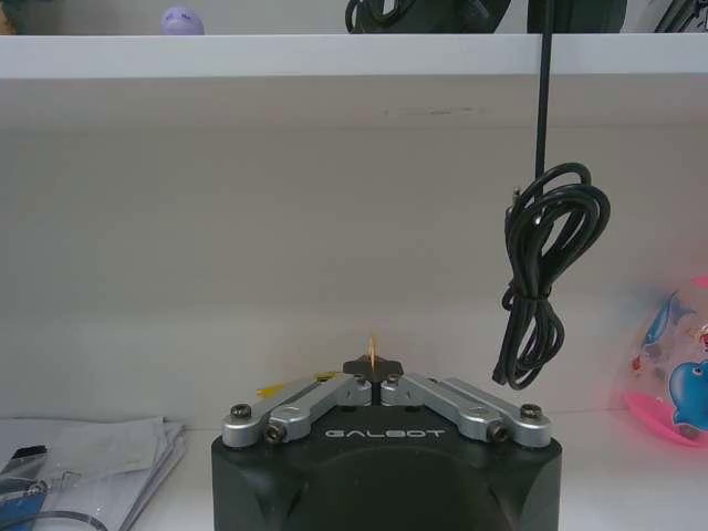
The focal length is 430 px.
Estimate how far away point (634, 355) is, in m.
0.481
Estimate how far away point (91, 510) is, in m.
0.343
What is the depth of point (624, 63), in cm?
20.3
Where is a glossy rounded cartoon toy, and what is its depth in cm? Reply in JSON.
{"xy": [667, 370], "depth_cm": 43.4}
